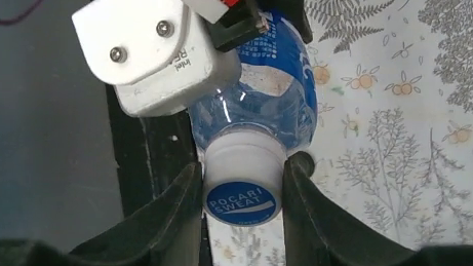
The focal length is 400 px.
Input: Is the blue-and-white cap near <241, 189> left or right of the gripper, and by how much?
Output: Left: 0.001 m.
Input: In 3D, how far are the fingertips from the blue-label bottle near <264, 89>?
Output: About 0.032 m.
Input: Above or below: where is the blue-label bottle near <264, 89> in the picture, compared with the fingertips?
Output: Above.
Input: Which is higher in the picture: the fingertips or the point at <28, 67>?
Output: The point at <28, 67>.
